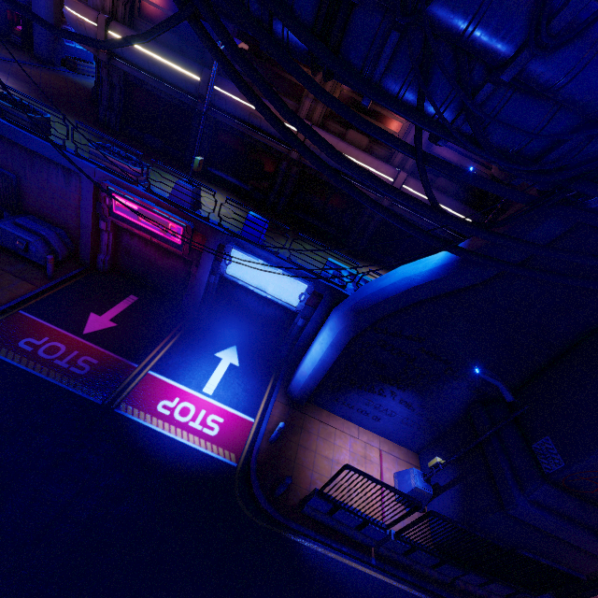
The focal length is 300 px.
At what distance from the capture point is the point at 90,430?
891 cm

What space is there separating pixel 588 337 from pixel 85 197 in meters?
18.3

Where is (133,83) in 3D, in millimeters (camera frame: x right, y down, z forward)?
(-8624, -11199, 15547)

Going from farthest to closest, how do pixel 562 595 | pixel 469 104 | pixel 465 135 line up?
pixel 562 595, pixel 465 135, pixel 469 104

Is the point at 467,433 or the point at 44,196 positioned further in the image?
the point at 44,196

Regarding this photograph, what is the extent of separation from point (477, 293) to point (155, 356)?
11.7 metres

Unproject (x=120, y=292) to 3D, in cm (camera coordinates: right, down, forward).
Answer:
(-810, -28, 1354)

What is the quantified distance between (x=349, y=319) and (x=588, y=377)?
688 centimetres

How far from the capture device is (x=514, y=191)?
513 cm

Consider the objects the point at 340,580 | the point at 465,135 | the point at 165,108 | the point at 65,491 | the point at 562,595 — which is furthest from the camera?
the point at 165,108

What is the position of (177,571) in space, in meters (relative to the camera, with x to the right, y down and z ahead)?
(-3.00, 6.70, 7.35)

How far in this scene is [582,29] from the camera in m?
3.09

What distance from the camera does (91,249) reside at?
1325 centimetres

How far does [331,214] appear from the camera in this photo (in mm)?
16828

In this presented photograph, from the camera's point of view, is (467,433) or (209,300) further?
(209,300)

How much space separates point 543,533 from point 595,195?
9.72m

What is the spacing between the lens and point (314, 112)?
1410 cm

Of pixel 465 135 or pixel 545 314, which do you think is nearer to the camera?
pixel 465 135

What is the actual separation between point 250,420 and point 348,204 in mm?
11942

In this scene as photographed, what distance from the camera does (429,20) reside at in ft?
12.3

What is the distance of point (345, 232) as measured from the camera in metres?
17.2

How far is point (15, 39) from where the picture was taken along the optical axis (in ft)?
70.1

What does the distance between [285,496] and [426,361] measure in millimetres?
6548
